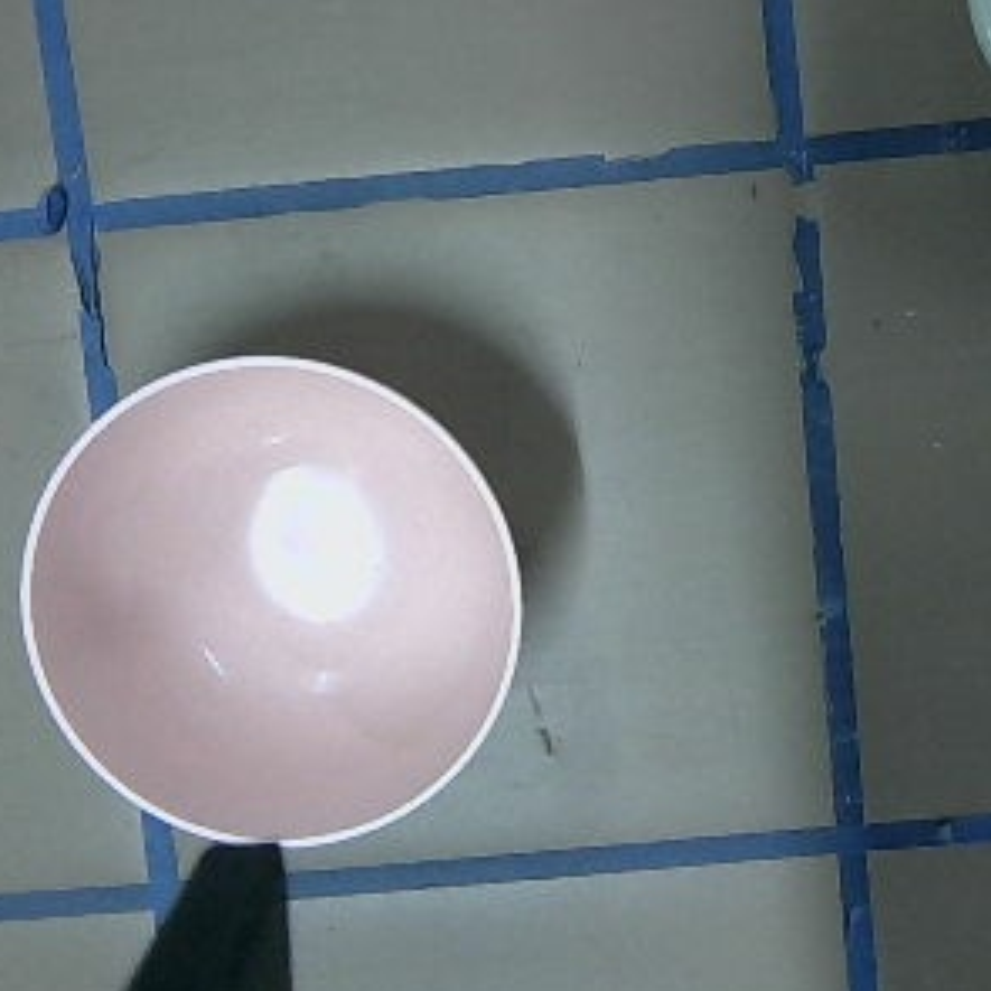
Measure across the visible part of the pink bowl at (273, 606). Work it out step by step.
Real size: about 14.9 cm
Opposite edges: (94, 425), (448, 779)
Apparent size = sqrt((448 - 94)^2 + (779 - 425)^2) = 501 px
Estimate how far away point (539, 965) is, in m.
0.55
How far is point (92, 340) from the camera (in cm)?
52.5
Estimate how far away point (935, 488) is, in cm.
52.7
